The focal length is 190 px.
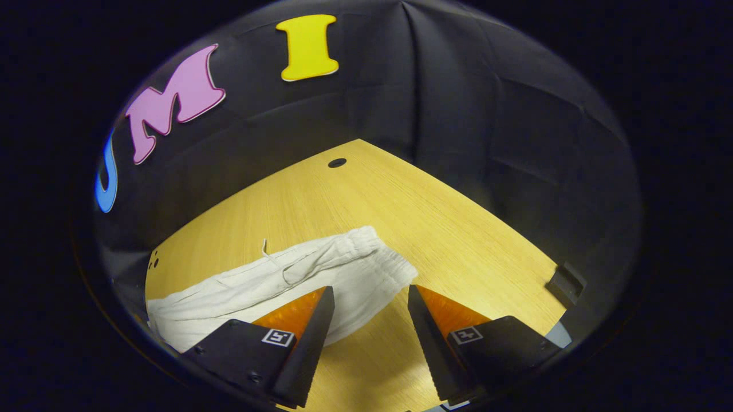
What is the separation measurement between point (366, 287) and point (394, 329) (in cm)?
6.7

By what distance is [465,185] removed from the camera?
604mm

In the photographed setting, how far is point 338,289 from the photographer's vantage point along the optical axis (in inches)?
8.01

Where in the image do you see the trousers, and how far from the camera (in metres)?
(257, 292), 0.195 metres

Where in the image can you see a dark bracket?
(566, 282)

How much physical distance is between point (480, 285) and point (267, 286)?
0.27 m

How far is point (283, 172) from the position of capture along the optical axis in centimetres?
52.5

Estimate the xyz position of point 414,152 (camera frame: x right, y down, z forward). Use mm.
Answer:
(173, -248, 639)

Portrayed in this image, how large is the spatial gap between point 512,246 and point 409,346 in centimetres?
20.3

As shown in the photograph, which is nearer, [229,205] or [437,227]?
[437,227]

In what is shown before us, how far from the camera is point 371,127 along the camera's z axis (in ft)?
1.90

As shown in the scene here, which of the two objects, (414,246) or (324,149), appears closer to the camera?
(414,246)

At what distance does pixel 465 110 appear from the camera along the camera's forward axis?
1.432ft

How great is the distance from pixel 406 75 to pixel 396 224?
0.56 metres

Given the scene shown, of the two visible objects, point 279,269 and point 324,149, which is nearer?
point 279,269

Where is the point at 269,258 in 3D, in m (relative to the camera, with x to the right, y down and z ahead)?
(-0.161, 0.088, 0.260)

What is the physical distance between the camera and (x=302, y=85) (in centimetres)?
36.2

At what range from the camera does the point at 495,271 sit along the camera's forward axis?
180mm

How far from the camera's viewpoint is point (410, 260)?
22.4 centimetres

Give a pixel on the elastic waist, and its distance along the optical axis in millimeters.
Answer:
(366,252), 234 millimeters
